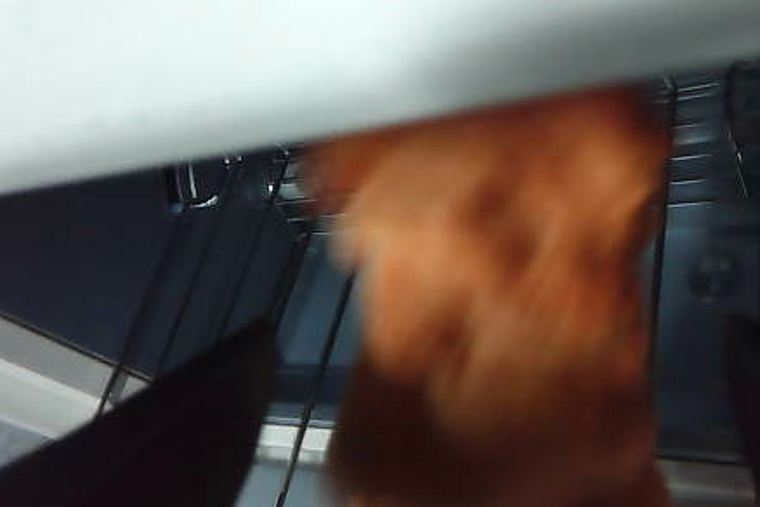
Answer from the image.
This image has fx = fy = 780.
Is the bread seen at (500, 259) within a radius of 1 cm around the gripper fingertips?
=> no
